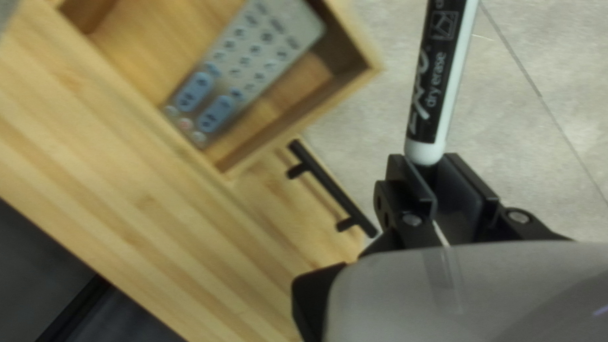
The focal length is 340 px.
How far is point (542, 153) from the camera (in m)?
0.355
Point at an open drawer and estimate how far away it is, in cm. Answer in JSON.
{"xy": [305, 120], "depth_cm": 22.1}
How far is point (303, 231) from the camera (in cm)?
30.3
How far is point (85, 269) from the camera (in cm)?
62.5
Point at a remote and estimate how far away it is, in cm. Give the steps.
Location: (254, 63)
Edge pixels: (217, 39), (266, 89)
Span in pixels = √((266 − 217)² + (89 − 39)²) = 70 px
Physical span ≈ 4.8 cm
Depth = focal length × physical span ÷ span in pixels = 340 × 4.8 ÷ 70 = 23.3 cm
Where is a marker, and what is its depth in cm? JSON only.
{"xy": [437, 76], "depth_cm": 13.2}
